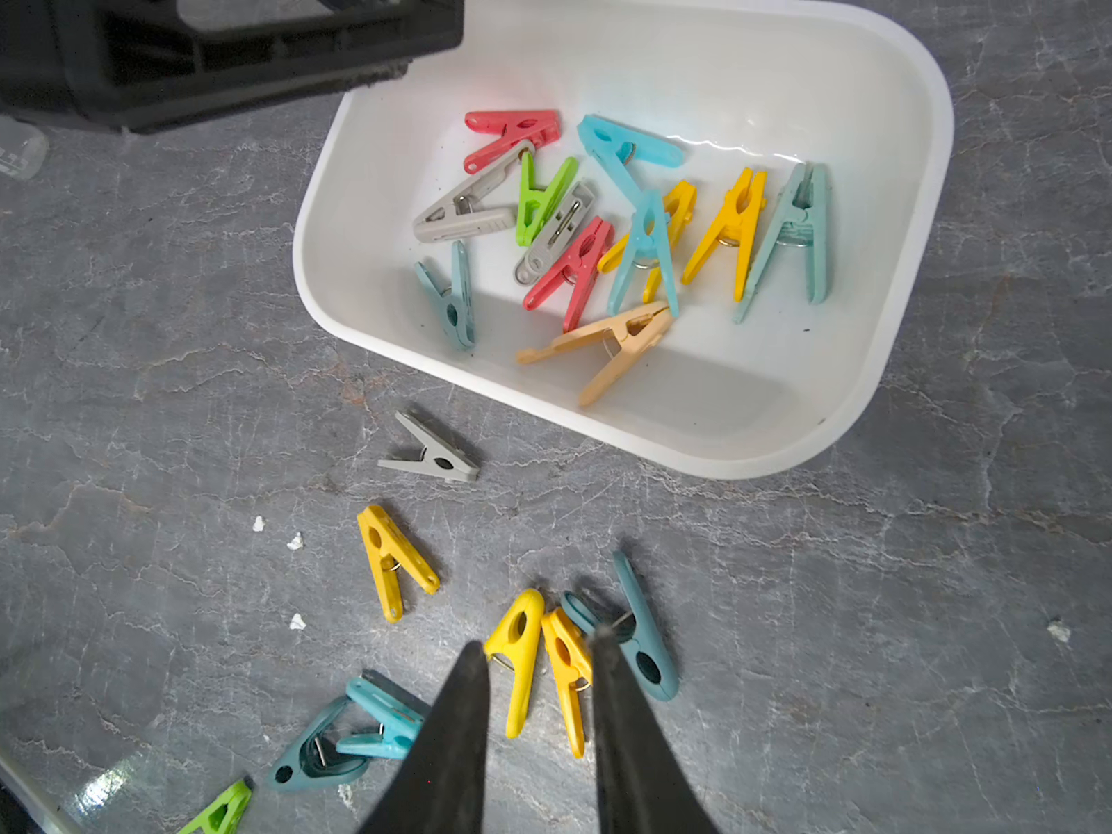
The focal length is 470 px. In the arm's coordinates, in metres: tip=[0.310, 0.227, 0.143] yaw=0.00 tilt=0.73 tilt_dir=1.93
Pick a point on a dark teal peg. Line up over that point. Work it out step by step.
Dark teal peg: at (644, 634)
Where the gripper would land: (618, 585)
Offset right in the picture ≈ 0.012 m
Offset up in the picture ≈ -0.016 m
Picture right, in the arm's axes = (cos(yaw), sin(yaw)) = (cos(0.00), sin(0.00)) = (1.000, 0.000)
Picture up, in the arm's axes = (-sin(yaw), cos(yaw)) = (0.000, 1.000)
Move = offset right × picture right + offset up × picture up = 0.012 × (1.000, 0.000) + (-0.016) × (0.000, 1.000) = (0.012, -0.016) m
New position = tip + move = (0.310, 0.227) + (0.012, -0.016) = (0.322, 0.211) m
Length of the move = √(0.012² + (-0.016)²) = 0.02000 m
Lined up before the move (within 0.02 m)? 0.02000 ≥ 0.02, so no
